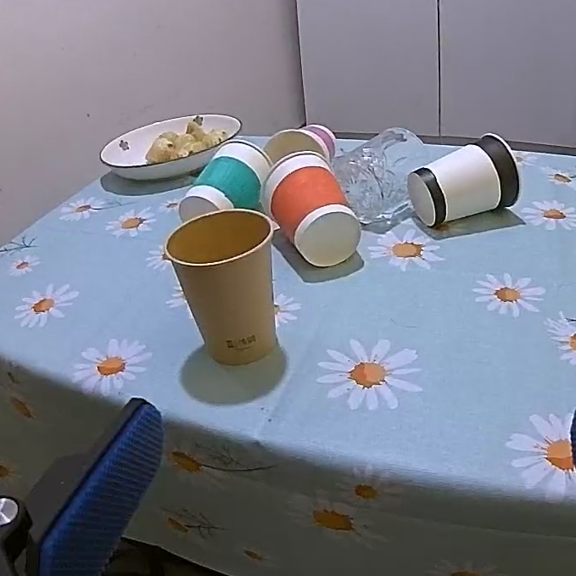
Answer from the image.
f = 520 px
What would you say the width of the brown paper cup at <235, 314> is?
0.057 m.

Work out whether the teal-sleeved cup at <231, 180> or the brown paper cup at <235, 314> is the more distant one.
The teal-sleeved cup.

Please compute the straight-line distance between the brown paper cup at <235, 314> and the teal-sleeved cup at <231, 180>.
0.202 m.

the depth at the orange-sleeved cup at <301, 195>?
0.432 m.

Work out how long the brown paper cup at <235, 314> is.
0.103 m.

